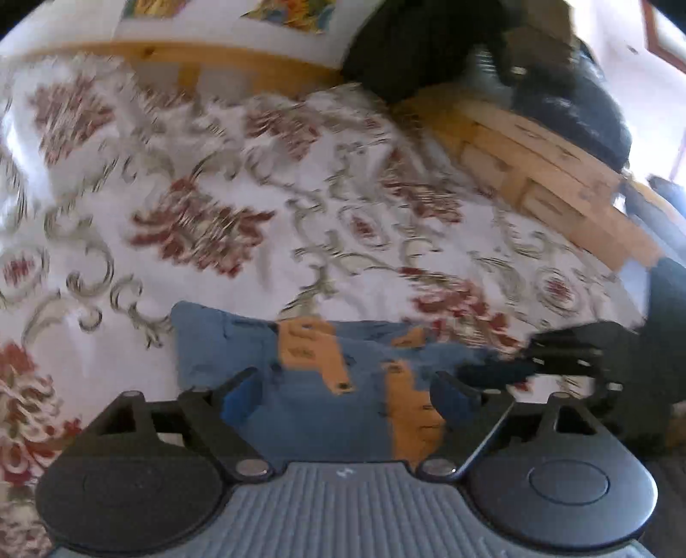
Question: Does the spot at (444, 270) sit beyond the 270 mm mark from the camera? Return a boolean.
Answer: True

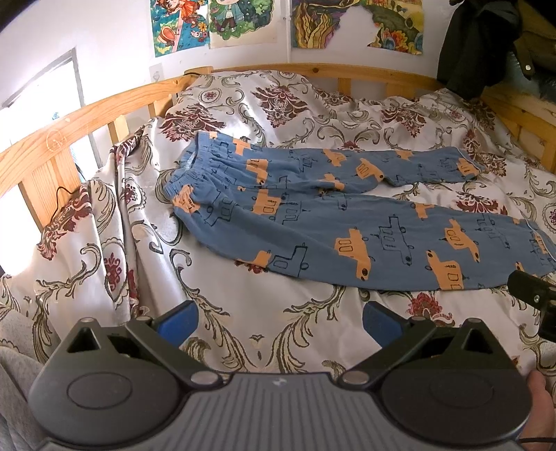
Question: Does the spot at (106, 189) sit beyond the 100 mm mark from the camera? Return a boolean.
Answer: True

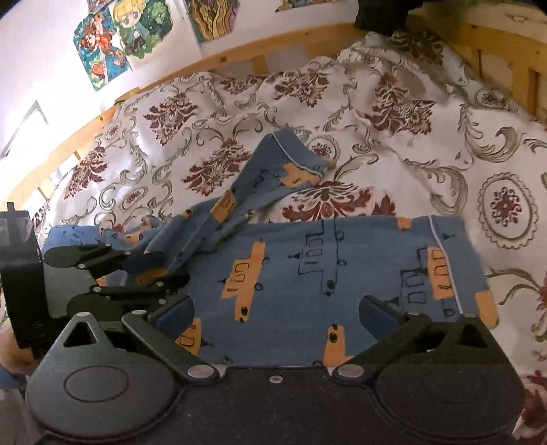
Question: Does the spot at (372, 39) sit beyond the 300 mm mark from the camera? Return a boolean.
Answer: True

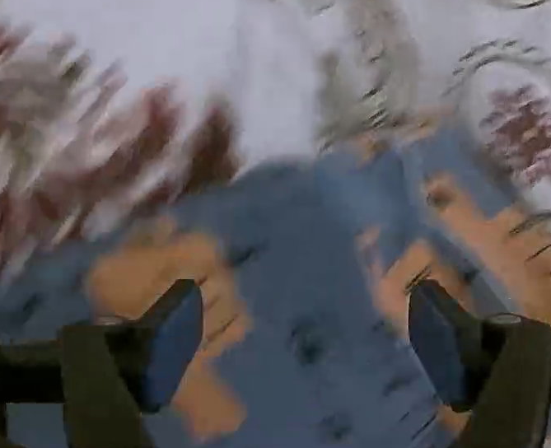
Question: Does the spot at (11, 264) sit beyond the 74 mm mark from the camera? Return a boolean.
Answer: True

